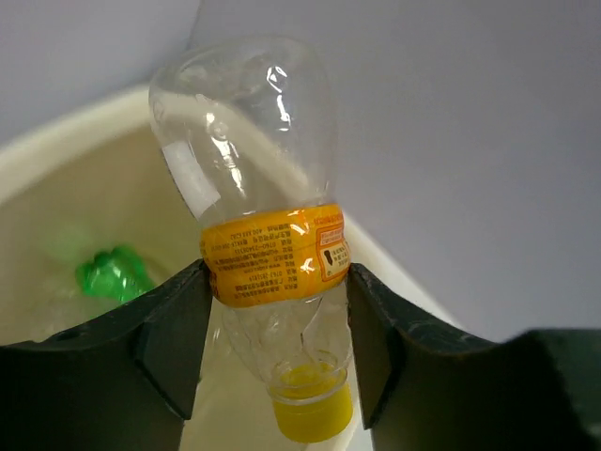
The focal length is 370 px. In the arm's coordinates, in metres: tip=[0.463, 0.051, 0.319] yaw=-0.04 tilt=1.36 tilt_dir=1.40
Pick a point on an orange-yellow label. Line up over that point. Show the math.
Orange-yellow label: at (280, 256)
Where the gripper would land: (280, 270)
Error right in the image: about -0.016 m
Error up in the image: about -0.006 m (as if seen from straight overhead; perspective puts the point's pixel above the landing spot)
Image right, in the arm's axes = (cos(yaw), sin(yaw)) = (cos(-0.04), sin(-0.04)) = (0.999, -0.040)
Image up, in the arm's axes = (-sin(yaw), cos(yaw)) = (0.040, 0.999)
Move = error right * image right + error up * image up = -0.016 * (0.999, -0.040) + (-0.006) * (0.040, 0.999) = (-0.016, -0.005) m
Target = tip + move = (0.463, 0.051) + (-0.016, -0.005) = (0.447, 0.046) m
Length of the move = sqrt((-0.016)^2 + (-0.005)^2) = 0.017 m
Lined up before moving (within 0.02 m)? 0.017 < 0.02, so yes
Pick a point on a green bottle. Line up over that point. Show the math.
Green bottle: at (115, 274)
Where the gripper would land: (280, 270)
Error right in the image: about -0.047 m
Error up in the image: about 0.050 m
Image right, in the arm's axes = (cos(yaw), sin(yaw)) = (cos(-0.04), sin(-0.04)) = (0.999, -0.040)
Image up, in the arm's axes = (-sin(yaw), cos(yaw)) = (0.040, 0.999)
Move = error right * image right + error up * image up = -0.047 * (0.999, -0.040) + 0.050 * (0.040, 0.999) = (-0.045, 0.052) m
Target = tip + move = (0.463, 0.051) + (-0.045, 0.052) = (0.418, 0.103) m
Length of the move = sqrt((-0.045)^2 + 0.052^2) = 0.069 m
Lined up before moving (within 0.02 m)? 0.069 >= 0.02, so no
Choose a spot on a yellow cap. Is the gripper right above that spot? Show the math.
Yellow cap: at (314, 412)
Where the gripper would land: (280, 270)
Error right in the image: about 0.016 m
Error up in the image: about -0.051 m
Image right, in the arm's axes = (cos(yaw), sin(yaw)) = (cos(-0.04), sin(-0.04)) = (0.999, -0.040)
Image up, in the arm's axes = (-sin(yaw), cos(yaw)) = (0.040, 0.999)
Move = error right * image right + error up * image up = 0.016 * (0.999, -0.040) + (-0.051) * (0.040, 0.999) = (0.014, -0.052) m
Target = tip + move = (0.463, 0.051) + (0.014, -0.052) = (0.477, -0.001) m
Length of the move = sqrt(0.014^2 + (-0.052)^2) = 0.054 m
Lined up (within 0.02 m)? 0.054 >= 0.02, so no
